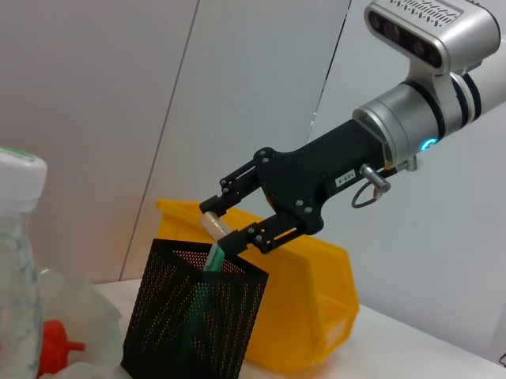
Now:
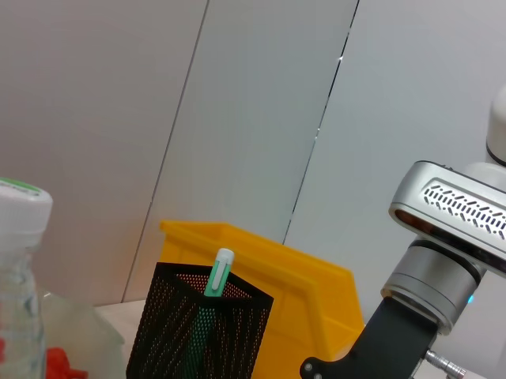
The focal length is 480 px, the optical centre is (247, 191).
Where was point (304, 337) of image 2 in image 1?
[299, 313]
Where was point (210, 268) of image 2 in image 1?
[208, 245]
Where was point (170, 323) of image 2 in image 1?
[166, 297]
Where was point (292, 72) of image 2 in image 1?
[289, 51]
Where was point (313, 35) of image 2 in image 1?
[311, 14]
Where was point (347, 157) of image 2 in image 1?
hidden
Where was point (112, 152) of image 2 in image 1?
[108, 130]
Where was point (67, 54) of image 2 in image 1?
[62, 30]
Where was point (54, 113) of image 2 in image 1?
[49, 89]
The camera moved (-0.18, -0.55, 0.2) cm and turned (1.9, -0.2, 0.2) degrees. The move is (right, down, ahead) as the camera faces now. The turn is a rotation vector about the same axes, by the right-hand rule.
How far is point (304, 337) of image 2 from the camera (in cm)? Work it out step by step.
Match in image 1: (299, 313)
Lens distortion: small
Without the rotation = (299, 313) rotated by (-1.9, 0.2, -0.2) degrees = (302, 330)
Shift in y = 330 - 337 = -7 px, too small to triangulate
Depth by eye ≈ 44.6 cm
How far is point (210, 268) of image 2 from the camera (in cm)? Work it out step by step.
Match in image 1: (208, 245)
Lens distortion: small
Without the rotation = (208, 245) rotated by (-1.9, 0.2, -0.2) degrees = (210, 261)
Shift in y = 261 - 268 = -7 px, too small to triangulate
Depth by eye ≈ 43.4 cm
